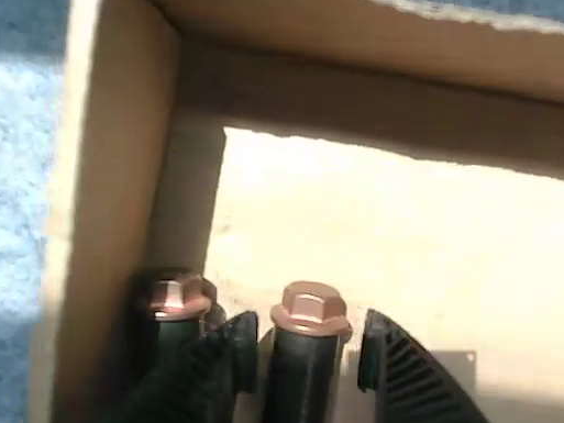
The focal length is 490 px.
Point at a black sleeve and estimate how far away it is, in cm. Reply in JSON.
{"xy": [302, 385], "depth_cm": 11.7}
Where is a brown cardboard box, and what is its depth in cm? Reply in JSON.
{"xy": [111, 190], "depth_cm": 10.3}
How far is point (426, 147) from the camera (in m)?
0.138
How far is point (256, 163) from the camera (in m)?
0.137
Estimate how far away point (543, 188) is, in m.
0.141
